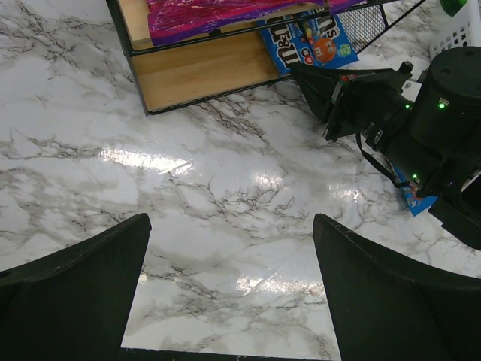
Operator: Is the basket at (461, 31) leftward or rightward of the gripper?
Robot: Right.
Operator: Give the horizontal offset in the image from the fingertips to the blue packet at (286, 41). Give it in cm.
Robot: Right: 6.3 cm.
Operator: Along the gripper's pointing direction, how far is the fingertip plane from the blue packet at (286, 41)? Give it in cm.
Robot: 29.8 cm.
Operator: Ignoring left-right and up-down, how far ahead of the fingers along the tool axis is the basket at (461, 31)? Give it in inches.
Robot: 12.8 in.
